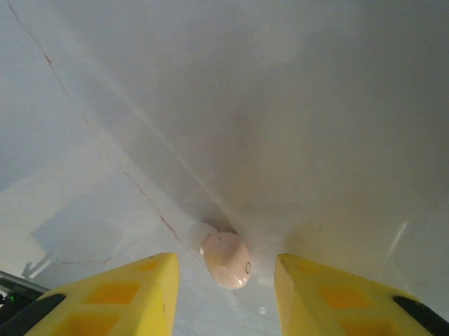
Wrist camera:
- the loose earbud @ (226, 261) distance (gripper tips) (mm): 6
